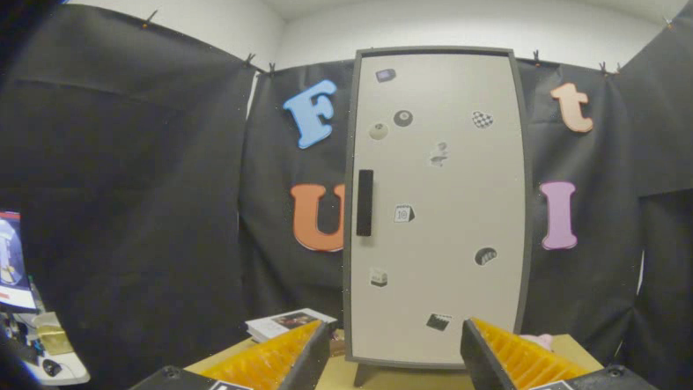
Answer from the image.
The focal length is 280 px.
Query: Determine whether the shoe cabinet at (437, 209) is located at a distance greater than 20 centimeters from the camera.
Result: Yes
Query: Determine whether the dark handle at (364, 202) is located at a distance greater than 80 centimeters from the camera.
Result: No
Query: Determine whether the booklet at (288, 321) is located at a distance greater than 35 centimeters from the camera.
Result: Yes
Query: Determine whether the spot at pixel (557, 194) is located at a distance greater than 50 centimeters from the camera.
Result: Yes
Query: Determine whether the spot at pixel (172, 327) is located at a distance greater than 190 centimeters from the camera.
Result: No
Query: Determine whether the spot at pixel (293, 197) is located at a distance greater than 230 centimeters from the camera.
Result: No
